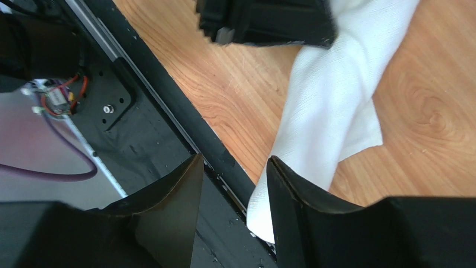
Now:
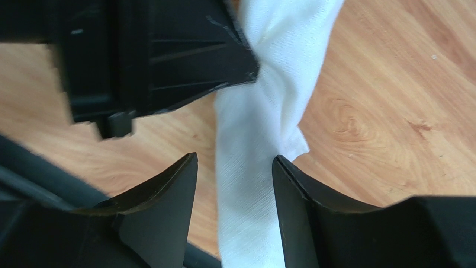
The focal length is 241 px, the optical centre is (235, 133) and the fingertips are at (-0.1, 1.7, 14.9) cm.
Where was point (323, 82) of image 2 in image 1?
[414, 68]
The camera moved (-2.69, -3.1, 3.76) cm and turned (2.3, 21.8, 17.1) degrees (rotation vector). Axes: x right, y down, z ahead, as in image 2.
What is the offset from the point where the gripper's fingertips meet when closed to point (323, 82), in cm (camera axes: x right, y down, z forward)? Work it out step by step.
Match in image 1: (414, 68)
Lens distortion: small
Without the rotation = (414, 68) rotated by (-2.3, -21.8, -17.1) degrees = (279, 58)
Parallax in x = 279 − 323 = -44 px
Pixels from centre = 279 − 235 = 44 px
Depth = (focal length × move right − pixels from centre × move ahead) ÷ parallax = (241 × (-2.69) − 44 × 3.76) ÷ (-44) = (-648.29 − 165.44) ÷ (-44) = -813.73 ÷ (-44) = 18.5 cm
Right of the camera = (x − centre x) × depth ÷ focal length = (323 − 235) × 18.5 ÷ 241 = 6.8 cm
Down from the camera = (y − centre y) × depth ÷ focal length = (82 − 133) × 18.5 ÷ 241 = -3.9 cm
From the fingertips = (right, down, depth) − fingertips = (6.8, -3.9, 18.5) − (-0.1, 1.7, 14.9) = (6.9, -5.6, 3.6) cm
Between the fingers? no
